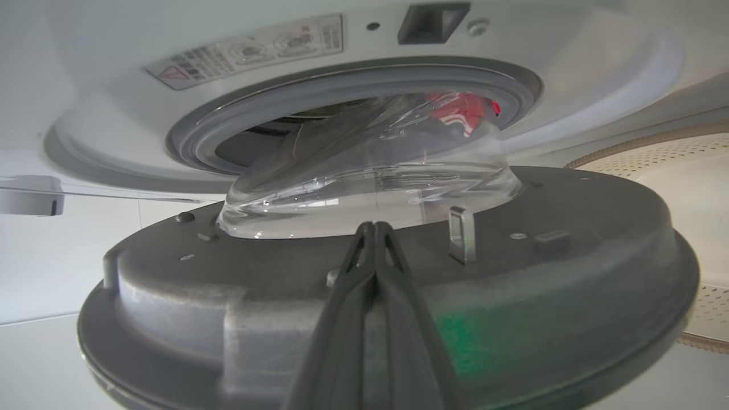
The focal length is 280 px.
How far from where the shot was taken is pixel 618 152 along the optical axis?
0.313m

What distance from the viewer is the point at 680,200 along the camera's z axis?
0.352 m

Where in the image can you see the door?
(569, 274)
